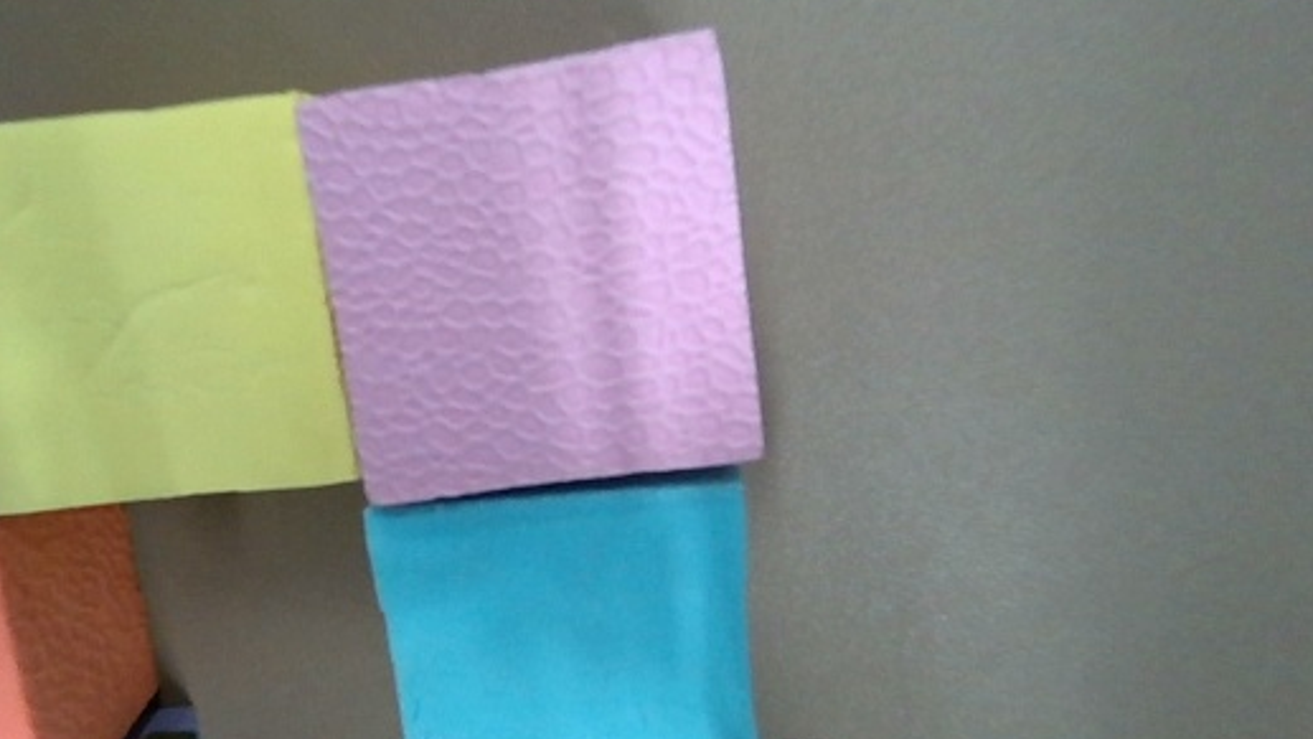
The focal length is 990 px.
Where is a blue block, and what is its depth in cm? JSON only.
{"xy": [575, 666], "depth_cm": 15.0}
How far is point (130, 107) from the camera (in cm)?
20.0
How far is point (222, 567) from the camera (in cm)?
21.9
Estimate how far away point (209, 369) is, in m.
0.147
